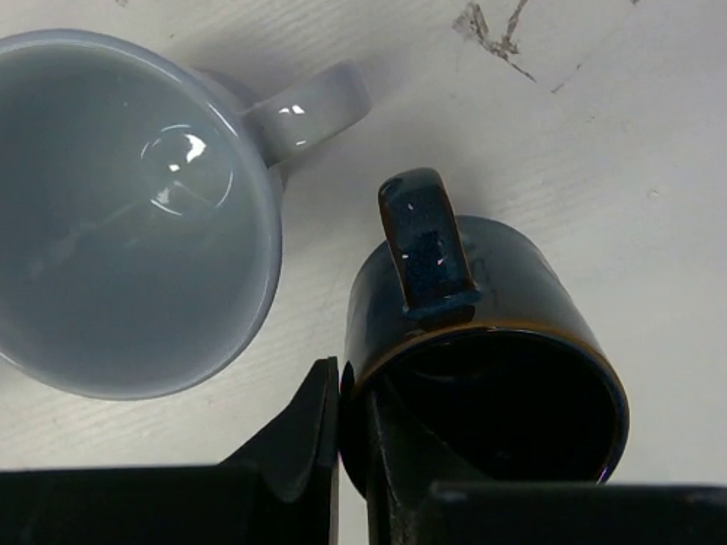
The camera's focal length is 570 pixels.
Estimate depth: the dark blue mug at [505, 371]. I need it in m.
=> 0.171m from the camera.
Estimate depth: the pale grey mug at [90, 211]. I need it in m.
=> 0.170m from the camera.
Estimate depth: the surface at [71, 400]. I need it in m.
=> 0.260m from the camera.
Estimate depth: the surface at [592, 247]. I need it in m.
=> 0.228m from the camera.
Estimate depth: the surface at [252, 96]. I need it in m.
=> 0.209m from the camera.
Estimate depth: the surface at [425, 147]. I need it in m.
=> 0.217m from the camera.
